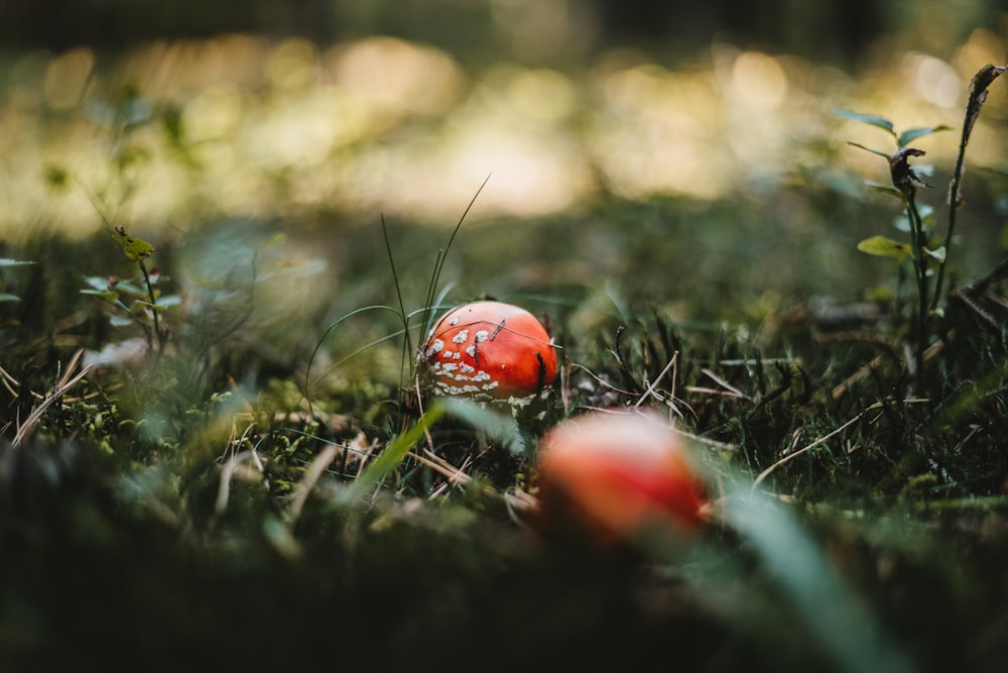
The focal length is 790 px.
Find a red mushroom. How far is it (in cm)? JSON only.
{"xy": [618, 475], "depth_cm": 22.8}
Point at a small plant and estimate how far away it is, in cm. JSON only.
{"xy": [135, 293], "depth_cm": 33.2}
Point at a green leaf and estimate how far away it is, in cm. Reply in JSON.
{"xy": [392, 455], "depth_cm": 26.0}
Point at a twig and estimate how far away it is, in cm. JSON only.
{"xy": [52, 397], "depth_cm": 30.7}
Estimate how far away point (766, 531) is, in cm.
21.4
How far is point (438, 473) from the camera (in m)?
0.30
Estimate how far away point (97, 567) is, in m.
0.21
